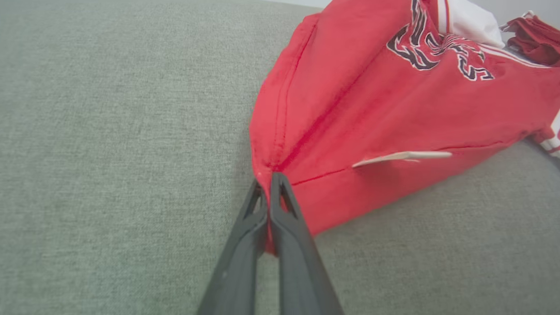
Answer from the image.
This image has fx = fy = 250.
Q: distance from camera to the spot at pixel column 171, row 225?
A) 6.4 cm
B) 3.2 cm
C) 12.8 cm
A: C
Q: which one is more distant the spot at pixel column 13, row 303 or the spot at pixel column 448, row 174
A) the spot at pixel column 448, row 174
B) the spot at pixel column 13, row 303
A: A
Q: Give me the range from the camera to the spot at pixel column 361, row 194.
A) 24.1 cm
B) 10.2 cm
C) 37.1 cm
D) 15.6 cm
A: D
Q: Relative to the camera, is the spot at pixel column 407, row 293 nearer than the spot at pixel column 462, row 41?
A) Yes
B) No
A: A
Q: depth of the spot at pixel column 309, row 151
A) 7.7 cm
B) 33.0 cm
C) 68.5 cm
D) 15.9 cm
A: D
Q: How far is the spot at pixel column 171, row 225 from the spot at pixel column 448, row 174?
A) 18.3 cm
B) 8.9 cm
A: A
